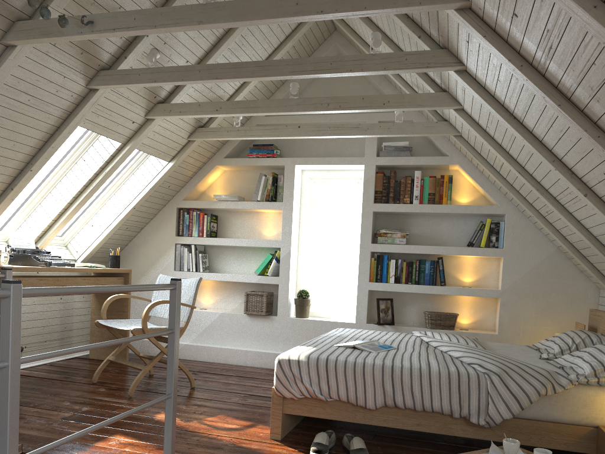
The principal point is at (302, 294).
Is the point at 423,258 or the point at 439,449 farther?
the point at 423,258

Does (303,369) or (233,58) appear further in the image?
(233,58)

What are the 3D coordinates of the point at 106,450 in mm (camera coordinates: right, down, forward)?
(-906, 722, 2403)

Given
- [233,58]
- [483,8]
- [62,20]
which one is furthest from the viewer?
[233,58]

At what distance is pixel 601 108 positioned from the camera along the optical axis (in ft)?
5.56

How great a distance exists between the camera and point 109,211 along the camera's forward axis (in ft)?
14.6

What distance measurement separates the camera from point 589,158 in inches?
82.3

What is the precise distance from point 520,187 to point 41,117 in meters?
2.98

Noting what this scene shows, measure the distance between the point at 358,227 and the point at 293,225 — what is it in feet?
1.89

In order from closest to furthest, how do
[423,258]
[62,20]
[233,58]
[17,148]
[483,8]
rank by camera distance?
[483,8]
[62,20]
[17,148]
[233,58]
[423,258]

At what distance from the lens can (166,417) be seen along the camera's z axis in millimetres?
1995

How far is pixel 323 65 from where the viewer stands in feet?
8.63

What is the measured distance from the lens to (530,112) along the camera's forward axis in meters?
2.23

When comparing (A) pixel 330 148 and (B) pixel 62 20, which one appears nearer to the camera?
(B) pixel 62 20

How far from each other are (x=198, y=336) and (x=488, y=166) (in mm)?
2850

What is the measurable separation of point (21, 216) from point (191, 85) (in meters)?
1.61

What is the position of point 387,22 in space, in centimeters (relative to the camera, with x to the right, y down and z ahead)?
(48, -154, 294)

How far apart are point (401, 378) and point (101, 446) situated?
1.45 meters

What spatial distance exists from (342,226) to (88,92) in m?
2.42

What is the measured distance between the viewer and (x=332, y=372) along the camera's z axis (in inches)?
99.7

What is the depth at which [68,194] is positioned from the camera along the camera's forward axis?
12.5 feet

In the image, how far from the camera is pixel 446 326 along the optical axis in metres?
4.19

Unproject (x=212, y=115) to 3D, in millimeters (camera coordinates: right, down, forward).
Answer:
(-598, -1196, 3472)
